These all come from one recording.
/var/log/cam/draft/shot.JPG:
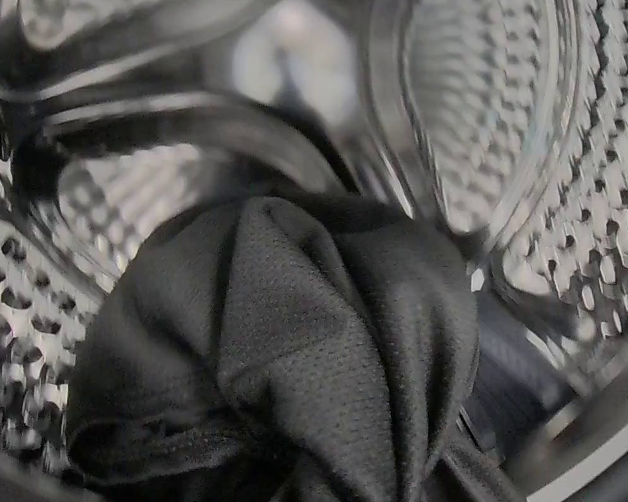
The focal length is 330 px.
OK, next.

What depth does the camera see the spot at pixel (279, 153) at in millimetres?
220 millimeters

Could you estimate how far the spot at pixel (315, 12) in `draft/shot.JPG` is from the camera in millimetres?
174 millimeters

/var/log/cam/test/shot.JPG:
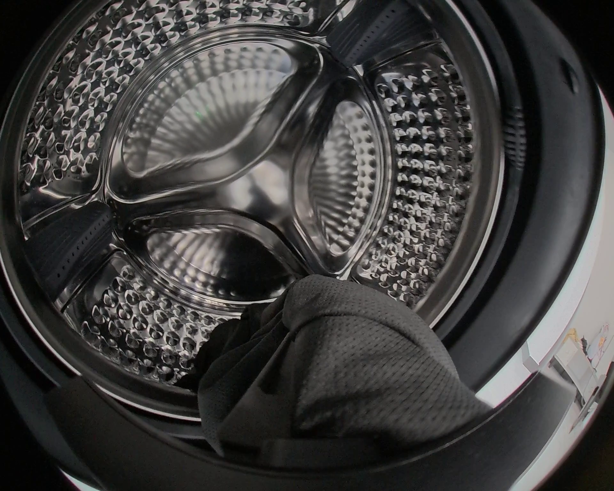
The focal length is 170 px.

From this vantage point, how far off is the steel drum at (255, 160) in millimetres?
184 millimeters

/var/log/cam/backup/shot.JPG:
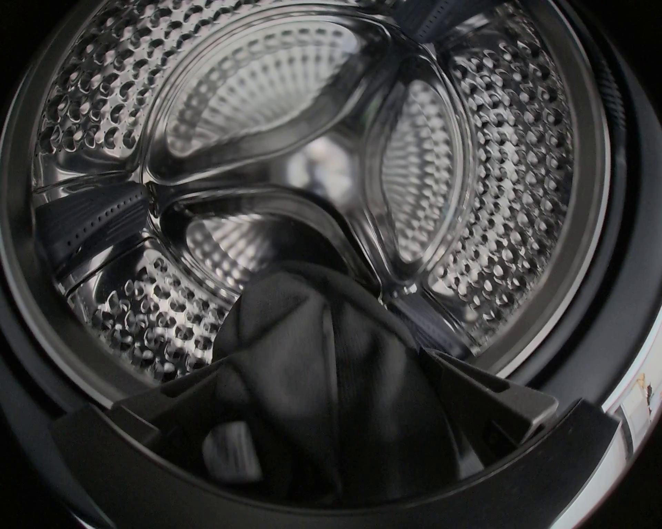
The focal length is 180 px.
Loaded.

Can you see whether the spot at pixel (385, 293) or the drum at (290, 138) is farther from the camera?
the spot at pixel (385, 293)

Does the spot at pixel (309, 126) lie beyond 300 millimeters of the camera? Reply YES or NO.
NO

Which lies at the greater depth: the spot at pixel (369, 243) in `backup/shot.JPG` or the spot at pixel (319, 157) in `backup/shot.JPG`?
the spot at pixel (369, 243) in `backup/shot.JPG`

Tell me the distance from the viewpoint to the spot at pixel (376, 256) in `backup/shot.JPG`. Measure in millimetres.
268 millimeters

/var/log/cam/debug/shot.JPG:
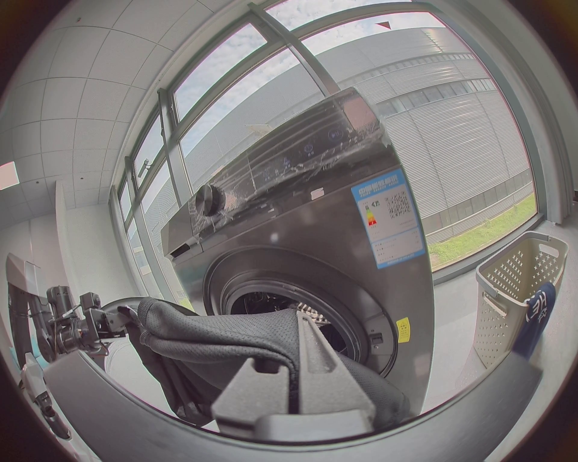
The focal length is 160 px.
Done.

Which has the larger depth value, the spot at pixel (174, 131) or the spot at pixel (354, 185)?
the spot at pixel (174, 131)

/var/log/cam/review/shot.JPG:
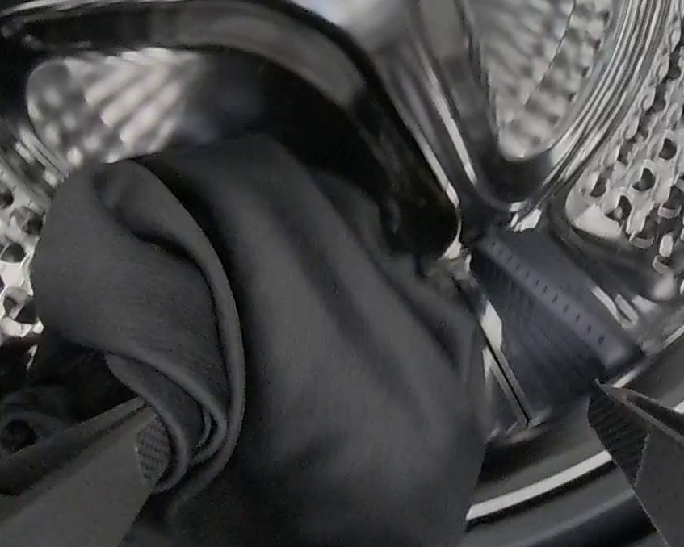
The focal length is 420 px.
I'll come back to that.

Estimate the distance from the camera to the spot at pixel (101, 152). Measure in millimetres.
244 millimeters

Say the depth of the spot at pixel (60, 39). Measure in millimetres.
192 millimeters

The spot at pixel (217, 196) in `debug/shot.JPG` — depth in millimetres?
261 millimeters

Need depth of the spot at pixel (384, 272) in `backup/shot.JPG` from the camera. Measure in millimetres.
288 millimeters

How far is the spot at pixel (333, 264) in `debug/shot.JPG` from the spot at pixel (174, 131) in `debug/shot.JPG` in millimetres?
2036 millimeters

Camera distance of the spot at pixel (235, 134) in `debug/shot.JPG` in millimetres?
1100 millimeters

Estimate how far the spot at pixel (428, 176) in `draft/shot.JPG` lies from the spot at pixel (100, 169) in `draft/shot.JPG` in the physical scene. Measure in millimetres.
251 millimeters

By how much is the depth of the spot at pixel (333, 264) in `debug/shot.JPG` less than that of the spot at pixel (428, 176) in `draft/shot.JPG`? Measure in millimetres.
35 millimeters

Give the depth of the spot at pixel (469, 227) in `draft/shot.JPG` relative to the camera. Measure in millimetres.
281 millimeters

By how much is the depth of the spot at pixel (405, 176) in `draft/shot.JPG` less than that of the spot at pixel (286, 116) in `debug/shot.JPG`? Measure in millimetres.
681 millimeters

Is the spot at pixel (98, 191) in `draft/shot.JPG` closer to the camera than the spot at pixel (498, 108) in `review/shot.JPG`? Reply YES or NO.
YES

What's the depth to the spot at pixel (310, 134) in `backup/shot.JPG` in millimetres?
165 millimeters

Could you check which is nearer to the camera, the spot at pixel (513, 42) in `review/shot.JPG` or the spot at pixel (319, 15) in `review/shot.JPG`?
the spot at pixel (319, 15) in `review/shot.JPG`

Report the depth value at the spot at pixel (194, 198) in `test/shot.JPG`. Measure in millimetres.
180 millimeters

